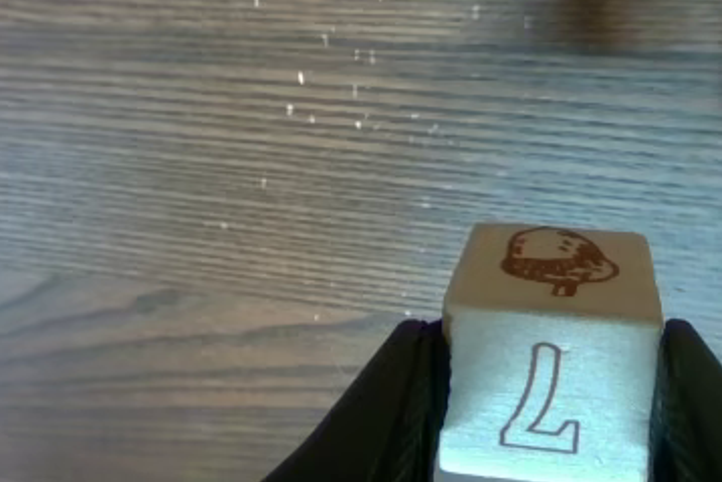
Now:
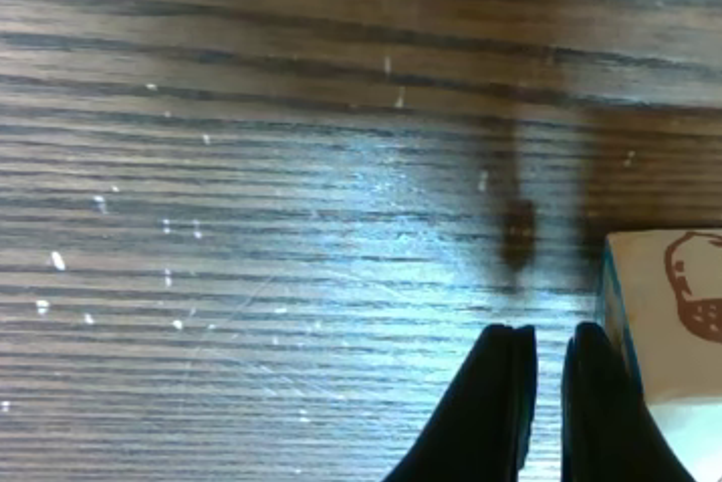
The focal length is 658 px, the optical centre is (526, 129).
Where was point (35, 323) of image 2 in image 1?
[285, 121]
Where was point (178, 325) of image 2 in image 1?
[358, 125]
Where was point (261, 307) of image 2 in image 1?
[403, 113]
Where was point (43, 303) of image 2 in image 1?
[290, 107]
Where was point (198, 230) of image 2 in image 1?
[373, 57]
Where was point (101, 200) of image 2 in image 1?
[326, 37]
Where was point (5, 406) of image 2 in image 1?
[263, 182]
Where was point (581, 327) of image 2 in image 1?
on the gripper
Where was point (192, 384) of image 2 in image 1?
[363, 171]
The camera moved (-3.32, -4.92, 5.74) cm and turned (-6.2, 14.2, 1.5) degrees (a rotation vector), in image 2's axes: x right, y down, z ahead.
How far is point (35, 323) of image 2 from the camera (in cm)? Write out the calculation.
Match in image 1: (285, 121)
Lens distortion: too large to triangulate
Depth by eye ≈ 10.3 cm
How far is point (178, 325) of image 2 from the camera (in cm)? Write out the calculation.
Match in image 1: (358, 125)
Lens distortion: small
Without the rotation = (358, 125) rotated by (6.2, -14.2, -1.5) degrees = (165, 56)
Disparity in y = 56 - 325 = -269 px
Pixels from centre = 56 - 129 = -73 px
Depth = (focal length * move down - pixels from centre * move ahead) / disparity = (658 * (-4.92) - (-73) * 5.74) / (-269) = (-3237.36 - (-419.02)) / (-269) = -2818.34 / (-269) = 10.5 cm
